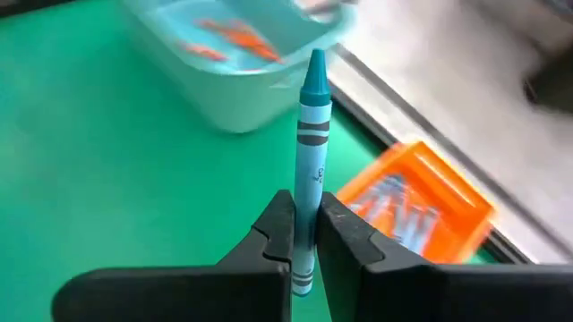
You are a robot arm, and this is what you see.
The surface at (406, 225) appears at a camera distance of thirty-two centimetres.
Measured from the camera, the blue crayon at (312, 134) is eight centimetres away.
The 3D distance between the blue crayon at (312, 134) and the surface at (187, 204) comes to twenty-four centimetres.
In camera coordinates, the surface at (187, 204) has a depth of twenty-nine centimetres.
In camera coordinates, the surface at (545, 55) has a depth of two hundred twenty-two centimetres.
